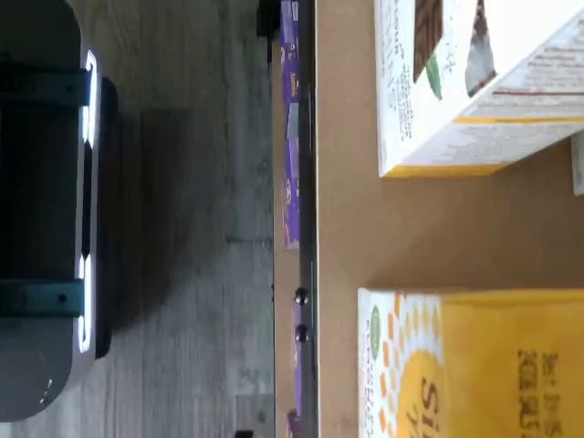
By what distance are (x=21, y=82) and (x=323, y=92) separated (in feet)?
1.611

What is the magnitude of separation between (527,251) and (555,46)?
0.532 feet

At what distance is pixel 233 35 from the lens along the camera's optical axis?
1.021 metres

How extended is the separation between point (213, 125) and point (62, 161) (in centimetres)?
39.7

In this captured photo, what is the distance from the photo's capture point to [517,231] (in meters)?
0.260

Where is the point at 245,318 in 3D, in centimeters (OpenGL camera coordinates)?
(-9.5, -15.7, -97.0)

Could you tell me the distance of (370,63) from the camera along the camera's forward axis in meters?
0.265

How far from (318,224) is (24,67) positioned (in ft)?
1.647

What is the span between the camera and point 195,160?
992 mm

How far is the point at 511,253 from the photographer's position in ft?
0.850

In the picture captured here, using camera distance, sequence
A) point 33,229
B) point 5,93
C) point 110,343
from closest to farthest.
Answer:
point 5,93
point 33,229
point 110,343

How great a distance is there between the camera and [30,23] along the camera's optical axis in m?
0.645

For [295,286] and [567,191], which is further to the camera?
[295,286]

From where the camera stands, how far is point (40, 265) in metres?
0.625

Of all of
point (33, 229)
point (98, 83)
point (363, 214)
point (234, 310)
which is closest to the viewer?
point (363, 214)

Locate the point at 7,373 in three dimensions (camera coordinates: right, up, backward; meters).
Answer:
(-0.324, -0.160, -0.614)

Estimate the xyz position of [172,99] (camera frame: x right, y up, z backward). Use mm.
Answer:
(-230, 235, -1000)

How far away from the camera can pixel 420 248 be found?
25.6 cm

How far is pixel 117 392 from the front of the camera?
0.939 metres

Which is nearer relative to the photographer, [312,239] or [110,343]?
[312,239]

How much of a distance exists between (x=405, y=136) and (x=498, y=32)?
0.083 m

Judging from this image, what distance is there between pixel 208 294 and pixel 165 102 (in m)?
0.354
